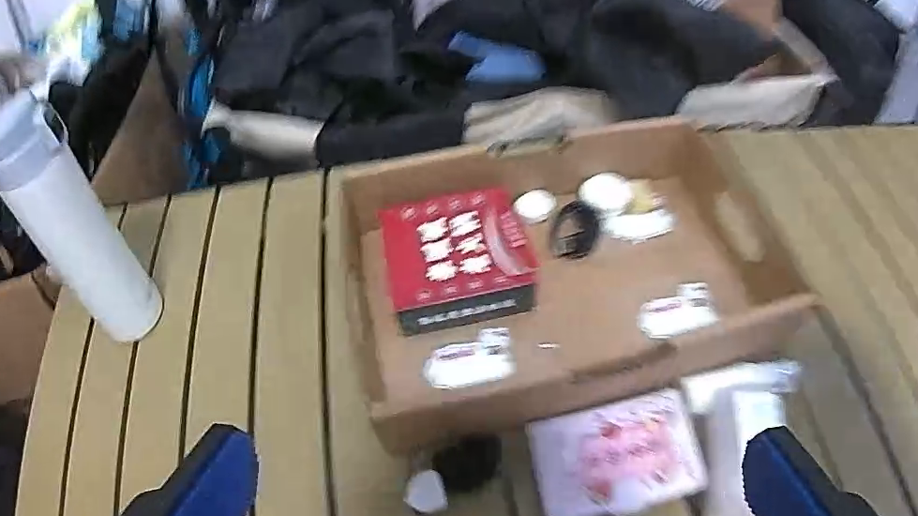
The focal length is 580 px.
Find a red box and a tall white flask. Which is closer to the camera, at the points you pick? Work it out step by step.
Red box: at (457, 256), depth ≈ 43.1 cm
Tall white flask: at (30, 163), depth ≈ 27.2 cm
Compare the depths: 27.2 < 43.1
Closer to the camera: tall white flask
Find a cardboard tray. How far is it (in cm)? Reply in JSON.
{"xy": [723, 244], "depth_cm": 47.1}
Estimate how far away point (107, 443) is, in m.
0.362
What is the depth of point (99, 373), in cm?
39.9
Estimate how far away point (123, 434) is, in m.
0.369
